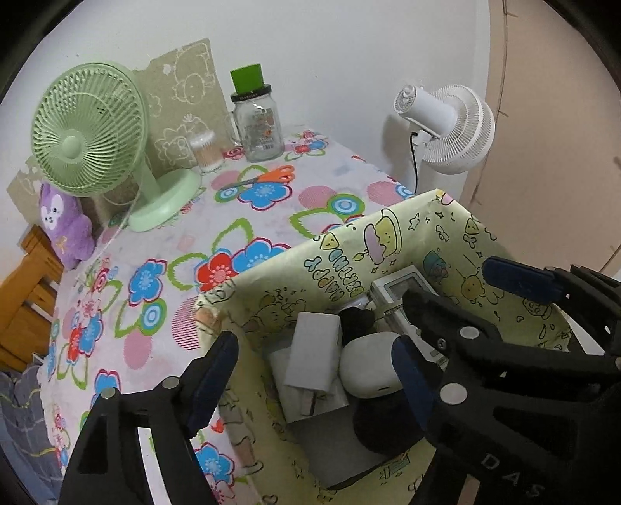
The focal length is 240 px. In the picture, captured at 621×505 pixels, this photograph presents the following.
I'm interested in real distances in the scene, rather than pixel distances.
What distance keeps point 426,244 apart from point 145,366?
12.34 inches

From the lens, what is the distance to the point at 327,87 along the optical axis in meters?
0.465

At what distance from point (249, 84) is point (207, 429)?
1.524 feet

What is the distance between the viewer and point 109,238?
35.8 centimetres

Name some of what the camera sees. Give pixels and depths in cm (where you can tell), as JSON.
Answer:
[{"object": "floral tablecloth", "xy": [154, 249], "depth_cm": 30.9}, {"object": "green fan", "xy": [92, 129]}, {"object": "white adapter", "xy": [314, 353], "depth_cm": 12.6}]

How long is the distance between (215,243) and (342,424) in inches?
10.07

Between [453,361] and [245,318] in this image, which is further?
[245,318]

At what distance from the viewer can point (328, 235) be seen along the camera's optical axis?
143mm

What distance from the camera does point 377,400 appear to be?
0.463 ft

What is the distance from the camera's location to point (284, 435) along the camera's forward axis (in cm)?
12.2

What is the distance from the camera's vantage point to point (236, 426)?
0.283 ft

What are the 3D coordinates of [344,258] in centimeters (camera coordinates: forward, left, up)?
(15.9, -2.1, 0.9)

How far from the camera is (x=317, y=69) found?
1.371 ft

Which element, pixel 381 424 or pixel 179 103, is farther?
pixel 179 103

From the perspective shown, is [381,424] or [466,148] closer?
[381,424]

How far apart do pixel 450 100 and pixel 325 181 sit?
1.662 feet

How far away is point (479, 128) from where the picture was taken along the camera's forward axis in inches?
15.51

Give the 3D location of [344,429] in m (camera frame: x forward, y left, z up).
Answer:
(0.152, -0.024, -0.120)
